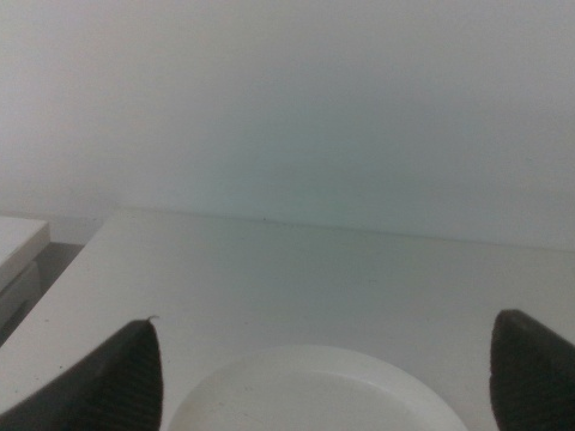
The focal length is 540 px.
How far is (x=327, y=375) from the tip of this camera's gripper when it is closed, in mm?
305

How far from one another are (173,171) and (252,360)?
0.308m

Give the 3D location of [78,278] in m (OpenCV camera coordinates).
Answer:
(-0.193, 0.058, 0.512)

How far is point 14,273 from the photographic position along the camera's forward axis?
55.1 cm

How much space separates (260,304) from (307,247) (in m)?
0.132

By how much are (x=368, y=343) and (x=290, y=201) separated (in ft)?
0.790

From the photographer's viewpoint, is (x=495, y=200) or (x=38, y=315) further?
(x=495, y=200)

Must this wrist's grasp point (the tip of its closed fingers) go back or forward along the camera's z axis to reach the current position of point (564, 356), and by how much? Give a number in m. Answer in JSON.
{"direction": "back", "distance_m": 0.027}

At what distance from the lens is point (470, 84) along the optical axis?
1.908ft

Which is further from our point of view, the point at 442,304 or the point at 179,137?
the point at 179,137

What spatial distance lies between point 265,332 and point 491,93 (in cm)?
35.7

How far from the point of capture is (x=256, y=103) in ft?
1.978

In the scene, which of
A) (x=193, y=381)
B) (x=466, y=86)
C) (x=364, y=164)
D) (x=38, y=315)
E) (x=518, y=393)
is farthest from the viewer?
(x=364, y=164)

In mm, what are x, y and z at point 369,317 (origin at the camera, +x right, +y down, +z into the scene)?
(74, 93, 489)

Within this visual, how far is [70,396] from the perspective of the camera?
0.086 meters

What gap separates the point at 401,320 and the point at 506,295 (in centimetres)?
13.3

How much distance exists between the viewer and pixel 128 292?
1.623 feet

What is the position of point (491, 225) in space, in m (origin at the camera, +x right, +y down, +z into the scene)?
(0.248, 0.012, 0.651)

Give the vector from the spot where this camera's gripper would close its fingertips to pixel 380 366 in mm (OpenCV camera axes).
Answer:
(61, 83, 287)

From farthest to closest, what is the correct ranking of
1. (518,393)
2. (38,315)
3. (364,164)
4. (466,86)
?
(364,164) → (466,86) → (38,315) → (518,393)

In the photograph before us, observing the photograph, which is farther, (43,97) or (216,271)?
(43,97)

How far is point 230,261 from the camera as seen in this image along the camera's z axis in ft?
1.855

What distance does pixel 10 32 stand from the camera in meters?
0.587

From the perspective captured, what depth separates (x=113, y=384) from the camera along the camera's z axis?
95 mm

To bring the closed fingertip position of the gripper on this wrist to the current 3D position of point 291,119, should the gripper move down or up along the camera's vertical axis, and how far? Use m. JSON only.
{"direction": "up", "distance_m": 0.139}

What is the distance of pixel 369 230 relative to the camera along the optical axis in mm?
660

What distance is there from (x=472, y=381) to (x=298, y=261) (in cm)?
22.2
